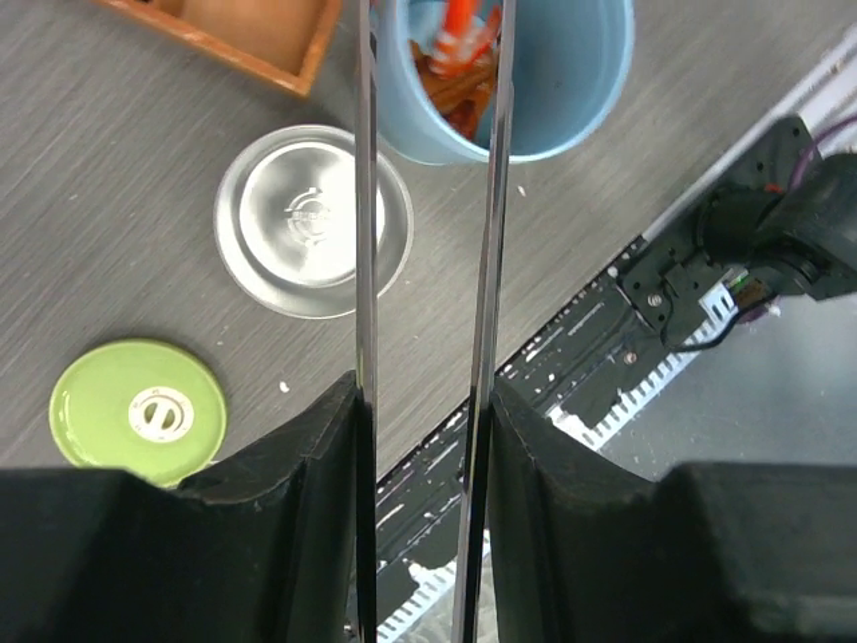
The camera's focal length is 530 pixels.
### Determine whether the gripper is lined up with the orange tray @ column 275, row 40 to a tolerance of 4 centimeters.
nope

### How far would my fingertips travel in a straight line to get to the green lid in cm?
roughly 30.4 centimeters

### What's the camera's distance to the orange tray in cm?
Close to 33.2 centimeters.

